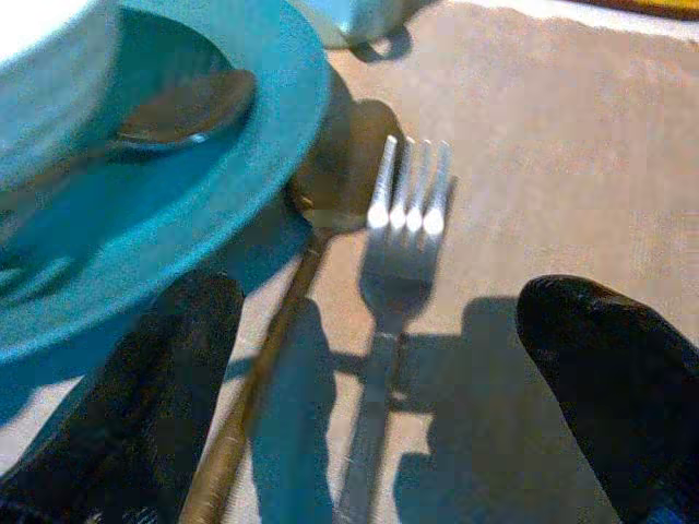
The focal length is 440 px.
<question>Give the depth of the fork at pixel (403, 217) relative to the camera.</question>
<answer>0.154 m</answer>
<question>Which is closest to the camera between the spoon at pixel (327, 200) and the spot at (176, 403)?</question>
<answer>The spot at (176, 403)</answer>
<question>Depth-wise, how much farther is the spot at (506, 33) than the spot at (627, 180)?</question>
<answer>0.069 m</answer>
<question>Can you see whether the spot at (210, 173) or the spot at (94, 432) is farther from the camera?</question>
<answer>The spot at (210, 173)</answer>
